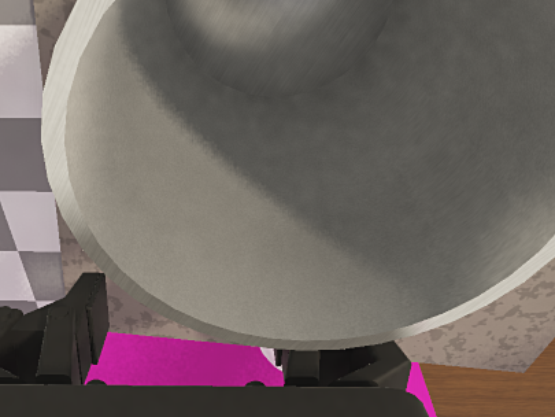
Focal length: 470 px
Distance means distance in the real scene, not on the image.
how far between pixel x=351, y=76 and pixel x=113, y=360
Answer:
Approximately 541 mm
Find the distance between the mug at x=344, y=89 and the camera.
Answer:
Approximately 152 mm
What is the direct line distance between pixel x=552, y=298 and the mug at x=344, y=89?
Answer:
Approximately 167 mm
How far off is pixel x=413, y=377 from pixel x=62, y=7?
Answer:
Approximately 585 mm
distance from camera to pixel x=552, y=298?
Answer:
Approximately 247 mm
